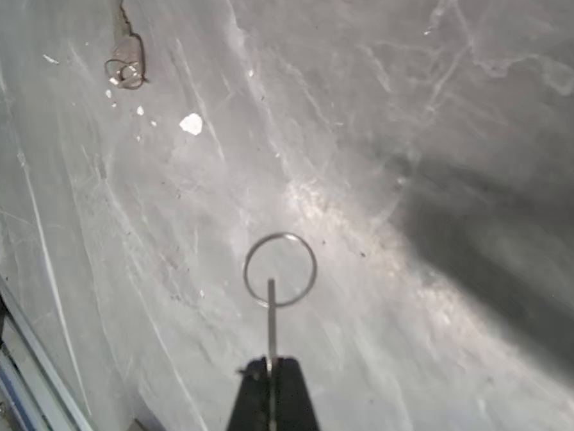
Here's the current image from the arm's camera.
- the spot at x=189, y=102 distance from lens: 7 in.
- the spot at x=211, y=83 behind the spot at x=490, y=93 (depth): 2 in.
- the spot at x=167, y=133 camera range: 7 in.
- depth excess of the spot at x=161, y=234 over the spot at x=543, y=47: 4 in.
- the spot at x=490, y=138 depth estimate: 4 in.
